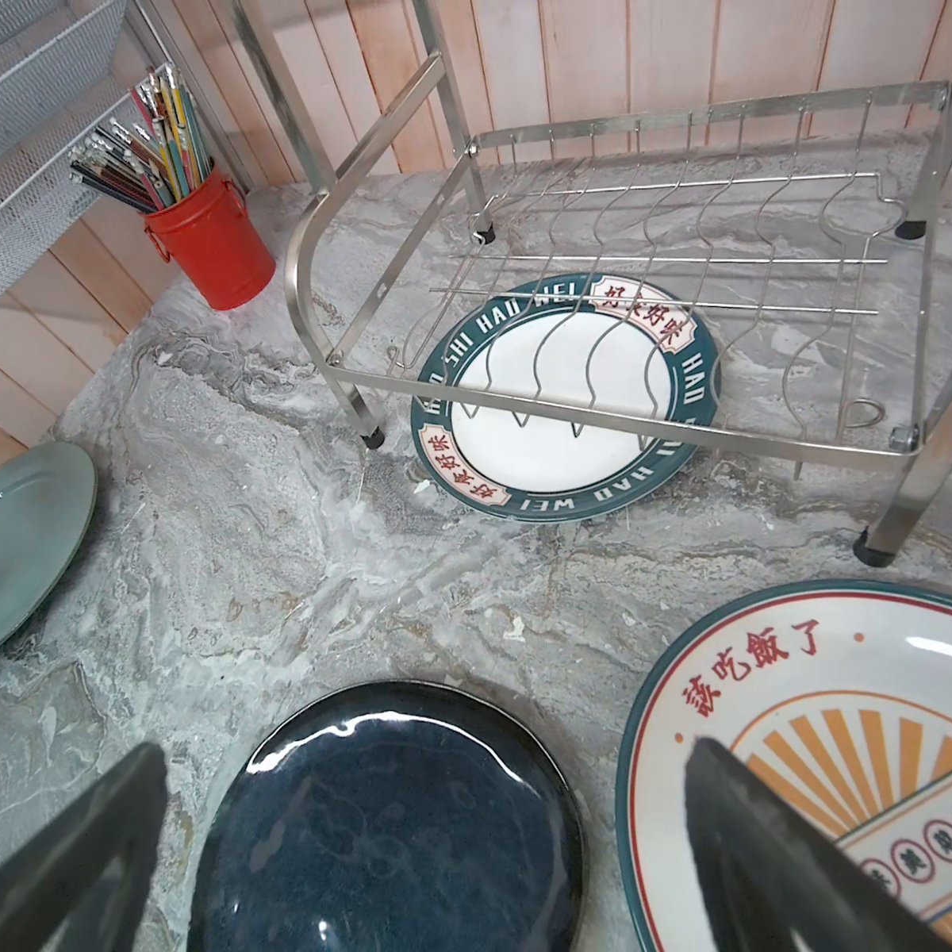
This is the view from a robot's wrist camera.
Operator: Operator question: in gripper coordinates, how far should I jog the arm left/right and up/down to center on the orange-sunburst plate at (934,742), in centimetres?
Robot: 21 centimetres to the right, 10 centimetres down.
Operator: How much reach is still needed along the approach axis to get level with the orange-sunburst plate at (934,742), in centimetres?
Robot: 8 centimetres.
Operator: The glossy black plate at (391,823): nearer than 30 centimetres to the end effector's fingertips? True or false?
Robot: True.
